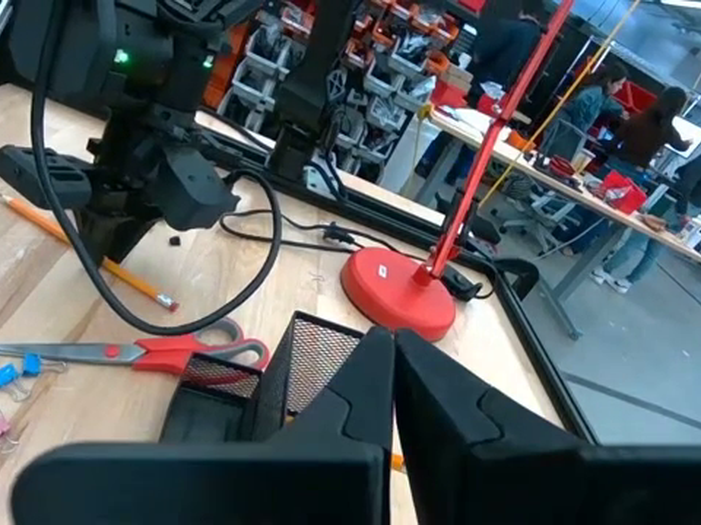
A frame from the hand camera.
Q1. Distance from camera: which is greater, the spot at pixel 605,283 or the spot at pixel 462,146?
A1. spot at pixel 605,283

Q2. Distance from camera: which is greater, the spot at pixel 444,445 or the spot at pixel 558,314?
A2. spot at pixel 558,314

Q3. Distance from camera: which is greater, the spot at pixel 395,255 or the spot at pixel 495,91?
A3. spot at pixel 495,91

Q4. Range to the spot at pixel 262,168 (cm)? Leave out the unit.
A4. 67

Q5. How far is the spot at pixel 262,168 to the spot at pixel 495,91 (cm)? Leave out the unit.
A5. 241

